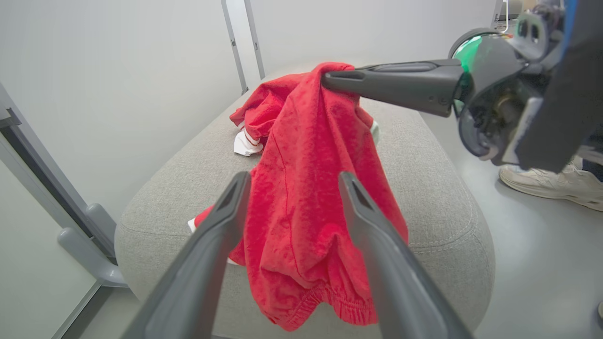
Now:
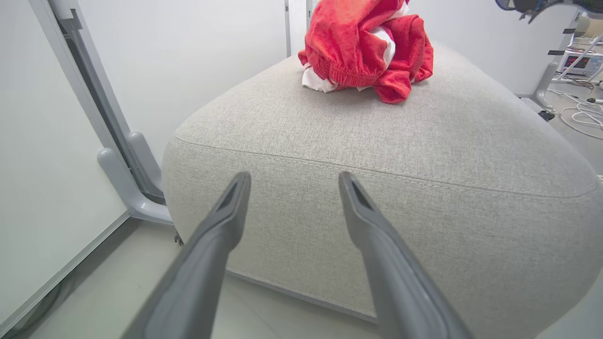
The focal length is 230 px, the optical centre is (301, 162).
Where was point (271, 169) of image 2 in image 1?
hidden
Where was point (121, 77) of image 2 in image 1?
[69, 157]
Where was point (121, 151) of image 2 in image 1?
[81, 225]
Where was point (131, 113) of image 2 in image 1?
[85, 187]
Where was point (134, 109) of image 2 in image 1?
[87, 183]
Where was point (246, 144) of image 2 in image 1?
[181, 228]
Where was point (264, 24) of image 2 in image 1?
[213, 63]
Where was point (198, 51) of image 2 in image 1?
[146, 108]
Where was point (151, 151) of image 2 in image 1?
[112, 218]
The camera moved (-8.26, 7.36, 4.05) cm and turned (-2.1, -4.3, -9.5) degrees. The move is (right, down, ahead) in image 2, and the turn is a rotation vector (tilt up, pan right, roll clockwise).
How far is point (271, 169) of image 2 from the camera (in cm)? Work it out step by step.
In image 1: hidden, so can't triangulate
Depth ≈ 25.9 cm
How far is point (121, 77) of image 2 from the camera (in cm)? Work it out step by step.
In image 1: (69, 157)
Lens distortion: too large to triangulate
Depth ≈ 49.4 cm
